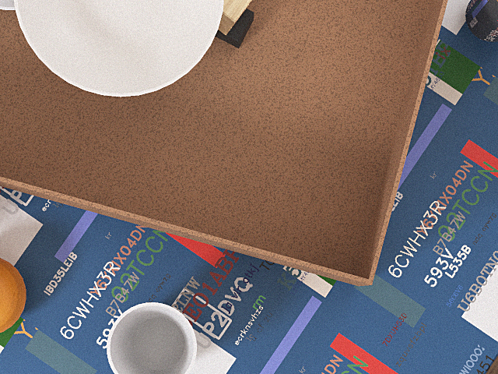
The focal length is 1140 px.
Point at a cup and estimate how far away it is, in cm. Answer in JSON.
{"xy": [152, 341], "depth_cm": 110.9}
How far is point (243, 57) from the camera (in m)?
1.137
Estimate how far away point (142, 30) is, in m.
1.072
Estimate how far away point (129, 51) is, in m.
1.070
